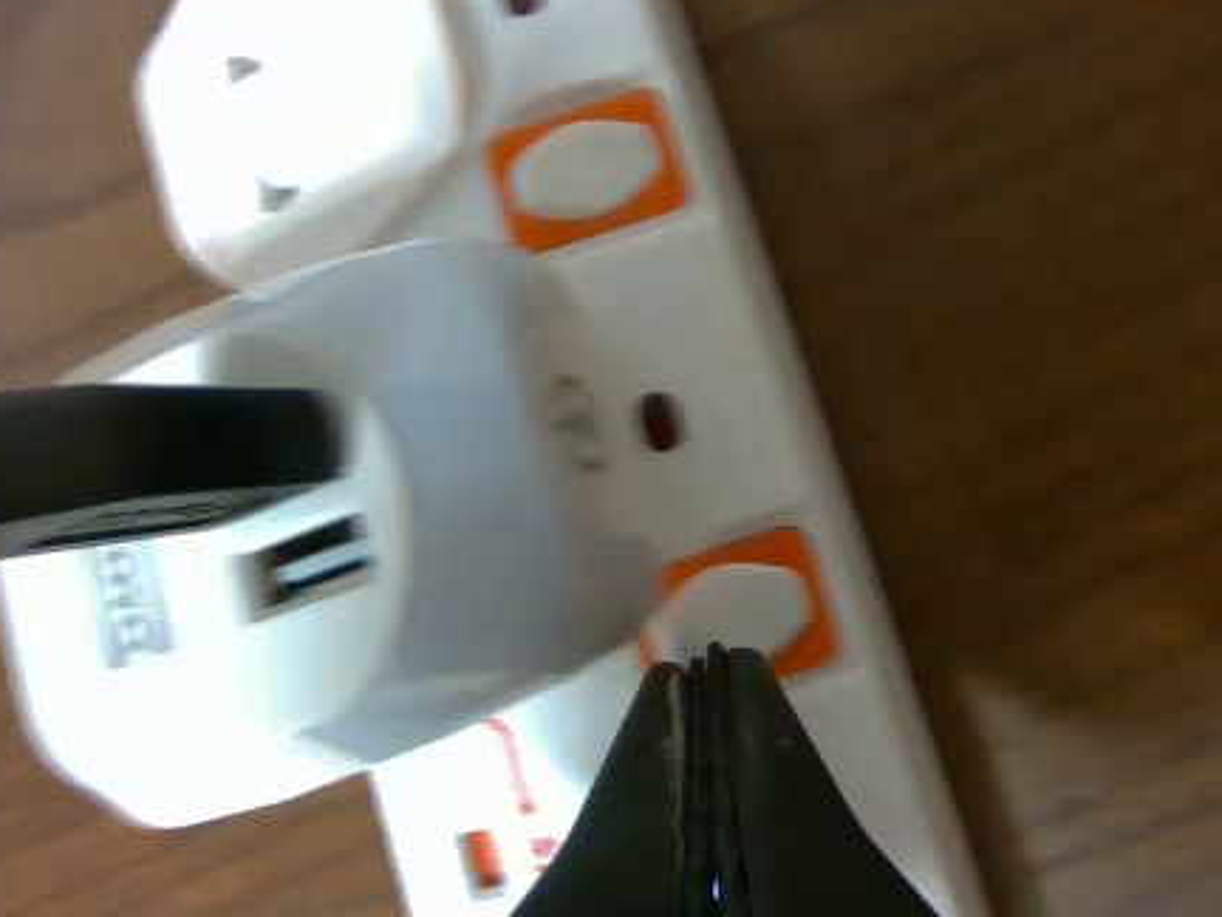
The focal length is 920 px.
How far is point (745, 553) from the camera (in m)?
0.104
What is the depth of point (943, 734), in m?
0.117
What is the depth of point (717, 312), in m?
0.107
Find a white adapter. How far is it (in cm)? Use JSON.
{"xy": [253, 652], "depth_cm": 8.2}
